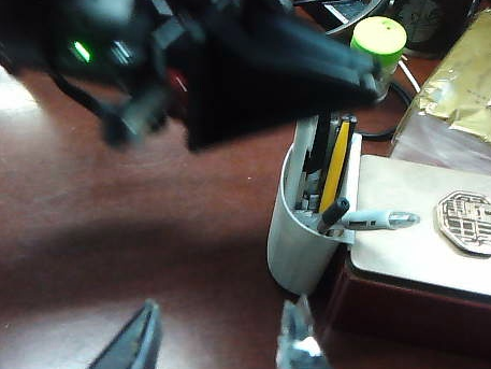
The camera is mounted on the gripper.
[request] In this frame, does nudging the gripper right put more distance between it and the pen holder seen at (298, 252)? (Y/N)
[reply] N
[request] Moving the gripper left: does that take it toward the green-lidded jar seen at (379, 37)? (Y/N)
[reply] N
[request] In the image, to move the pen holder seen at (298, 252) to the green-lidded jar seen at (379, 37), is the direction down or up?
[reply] up
